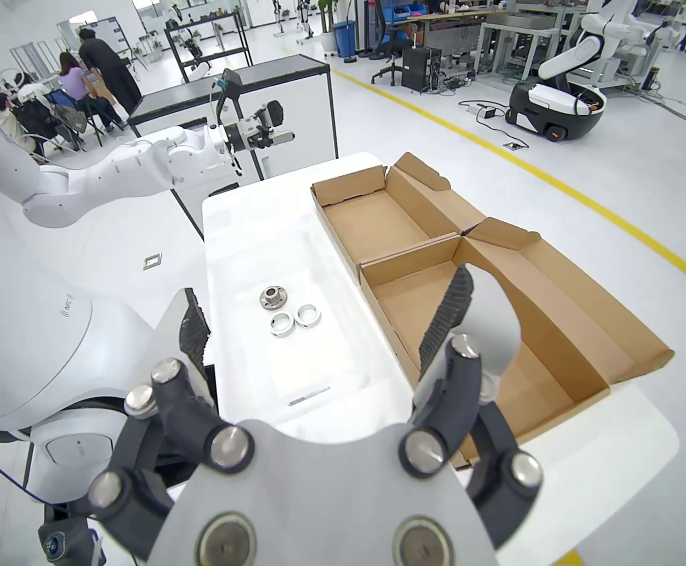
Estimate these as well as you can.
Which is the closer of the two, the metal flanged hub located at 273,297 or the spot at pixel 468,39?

the metal flanged hub located at 273,297

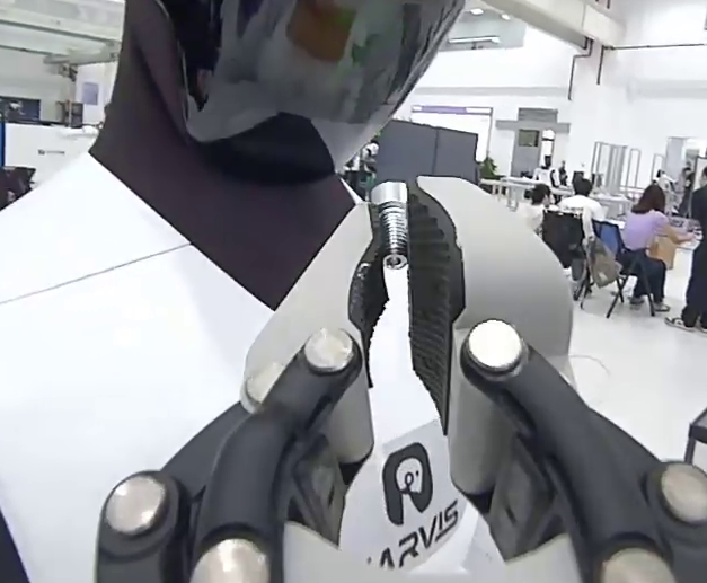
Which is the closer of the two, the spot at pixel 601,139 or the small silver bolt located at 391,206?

the small silver bolt located at 391,206

